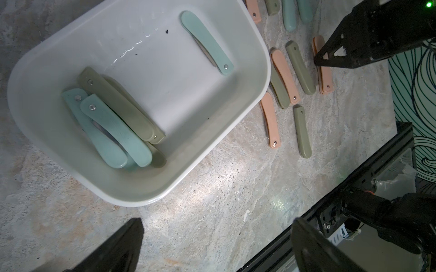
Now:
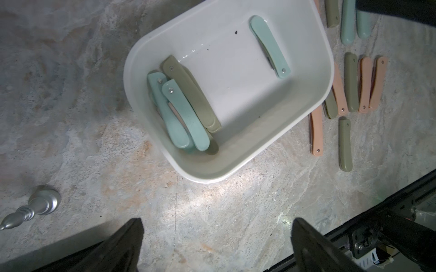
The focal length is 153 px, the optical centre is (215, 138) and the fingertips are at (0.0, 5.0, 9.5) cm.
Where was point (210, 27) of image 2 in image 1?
[129, 29]
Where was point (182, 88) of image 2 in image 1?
[108, 103]
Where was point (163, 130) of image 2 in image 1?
[93, 152]
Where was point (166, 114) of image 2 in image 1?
[93, 134]
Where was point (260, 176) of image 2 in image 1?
[219, 178]
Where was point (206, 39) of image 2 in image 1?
[130, 43]
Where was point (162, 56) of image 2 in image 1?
[76, 69]
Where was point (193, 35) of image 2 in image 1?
[107, 41]
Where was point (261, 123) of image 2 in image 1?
[210, 125]
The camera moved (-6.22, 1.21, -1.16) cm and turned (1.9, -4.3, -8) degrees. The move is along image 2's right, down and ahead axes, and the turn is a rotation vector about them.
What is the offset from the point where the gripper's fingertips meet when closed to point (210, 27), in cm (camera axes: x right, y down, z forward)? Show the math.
Same point in image 1: (129, 29)
Lens distortion: small
With the camera's turn undone = (129, 29) rotated by (-1.9, 4.3, 8) degrees = (160, 31)
Shift in x = 160 - 210 = -50 px
Pixels from centre = 160 - 215 = -55 px
Depth = (focal length · move right - pixels from centre · move ahead) / shift = (153 · (-6.22) - (-55) · (-1.16)) / (-50) = (-951.66 - 63.8) / (-50) = -1015.46 / (-50) = 20.3 cm
Right of the camera ≈ -0.6 cm
Down from the camera ≈ -13.9 cm
From the fingertips = (right, down, depth) - fingertips = (-0.6, -13.9, 20.3) - (0.0, 5.0, 9.5) = (-0.6, -18.9, 10.8) cm
Between the fingers? no
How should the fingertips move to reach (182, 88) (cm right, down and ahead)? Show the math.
Same point in image 1: (108, 103)
Lens distortion: small
With the camera's turn undone = (108, 103) rotated by (-1.9, 4.3, 8) degrees = (130, 97)
Shift in x = 130 - 182 = -52 px
Pixels from centre = 130 - 215 = -85 px
Depth = (focal length · move right - pixels from centre · move ahead) / shift = (153 · (-6.22) - (-85) · (-1.16)) / (-52) = (-951.66 - 98.6) / (-52) = -1050.26 / (-52) = 20.2 cm
Right of the camera ≈ -4.3 cm
Down from the camera ≈ -6.2 cm
From the fingertips = (right, down, depth) - fingertips = (-4.3, -6.2, 20.2) - (0.0, 5.0, 9.5) = (-4.3, -11.2, 10.7) cm
Between the fingers? no
